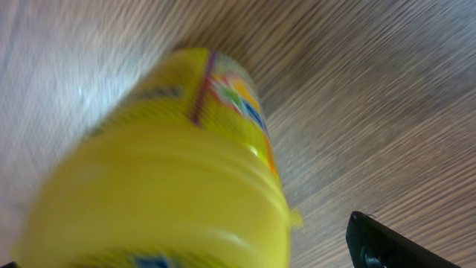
to reach the yellow container near <164, 164> do the jaws go right? Answer in JSON.
Answer:
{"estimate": false}
camera view, up or down, to get the fingers pointed at the yellow container near <164, 164>
Answer in JSON.
Answer:
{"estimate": "up"}
